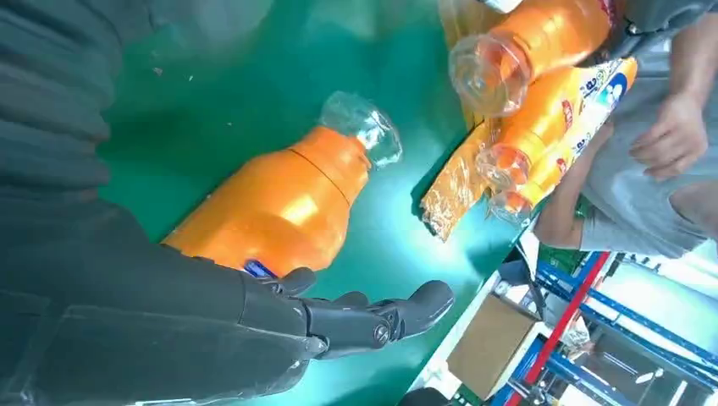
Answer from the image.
What is the distance between the camera and the surface at [261, 201]?
19.6 cm
Is the surface at [288, 222] located more distant from the camera compared to the surface at [407, 160]? Write 1 for yes and 0 for no.
0
Which is nearer in depth, the surface at [181, 18] or the surface at [188, 205]?
the surface at [181, 18]
For this photo, is the surface at [655, 209] or the surface at [312, 124] closer to the camera?
the surface at [312, 124]
If you stretched a string from the surface at [288, 222] straight to the surface at [312, 124], how long would it be?
10.4 cm
The surface at [407, 160] from the surface at [181, 18], distance?
25.8 cm
